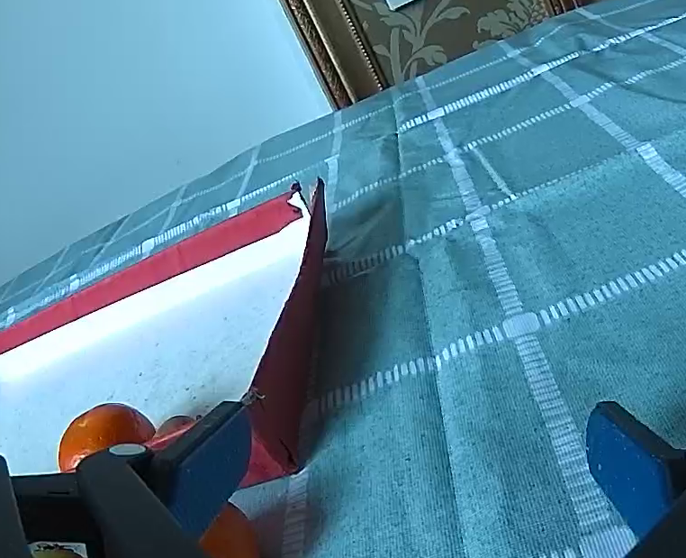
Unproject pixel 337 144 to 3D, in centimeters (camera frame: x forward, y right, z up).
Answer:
(57.5, -0.6, 11.5)

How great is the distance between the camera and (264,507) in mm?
217

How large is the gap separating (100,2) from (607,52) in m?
0.700

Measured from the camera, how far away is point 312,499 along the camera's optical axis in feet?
0.686

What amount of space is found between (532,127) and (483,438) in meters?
0.254

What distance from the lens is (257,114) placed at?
94.3 cm

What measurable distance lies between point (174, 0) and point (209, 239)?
618 mm

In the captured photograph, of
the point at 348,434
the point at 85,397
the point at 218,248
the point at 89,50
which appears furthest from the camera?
the point at 89,50

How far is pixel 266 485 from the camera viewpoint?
228mm

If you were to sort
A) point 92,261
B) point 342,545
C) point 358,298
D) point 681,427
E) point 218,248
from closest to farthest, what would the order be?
point 681,427
point 342,545
point 358,298
point 218,248
point 92,261

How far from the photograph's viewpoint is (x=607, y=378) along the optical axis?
0.192m

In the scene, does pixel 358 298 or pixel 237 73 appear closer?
pixel 358 298

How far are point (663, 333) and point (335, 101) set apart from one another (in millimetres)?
730

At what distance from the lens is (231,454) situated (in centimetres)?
12.5

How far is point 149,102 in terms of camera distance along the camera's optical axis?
0.909 meters

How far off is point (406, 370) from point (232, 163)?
492 mm

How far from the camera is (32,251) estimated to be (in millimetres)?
942

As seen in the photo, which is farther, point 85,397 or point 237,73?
point 237,73

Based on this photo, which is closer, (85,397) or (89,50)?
(85,397)

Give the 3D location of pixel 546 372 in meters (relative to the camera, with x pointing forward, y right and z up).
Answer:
(0.208, 0.065, -0.030)

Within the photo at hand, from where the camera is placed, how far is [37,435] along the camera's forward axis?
0.345 metres

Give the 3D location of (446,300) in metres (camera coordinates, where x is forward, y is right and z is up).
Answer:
(0.273, 0.042, -0.009)

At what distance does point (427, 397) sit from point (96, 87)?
0.821 metres
